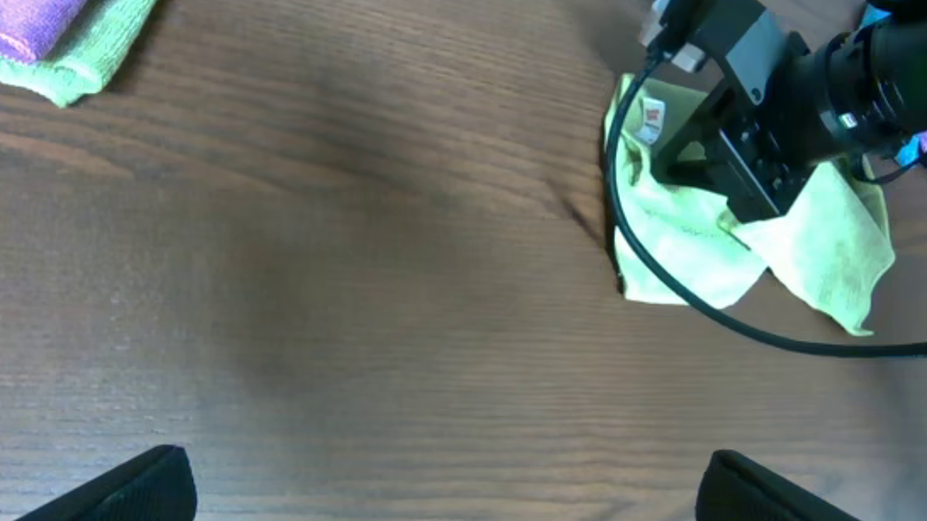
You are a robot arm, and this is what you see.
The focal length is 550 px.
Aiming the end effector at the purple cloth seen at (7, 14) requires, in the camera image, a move up.
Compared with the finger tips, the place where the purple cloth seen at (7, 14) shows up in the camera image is higher.
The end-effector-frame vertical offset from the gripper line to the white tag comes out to 0.4 in up.
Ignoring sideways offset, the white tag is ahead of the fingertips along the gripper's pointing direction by 13.9 in.
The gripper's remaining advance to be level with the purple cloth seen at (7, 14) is 7.0 in.
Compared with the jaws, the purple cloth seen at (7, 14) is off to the left.
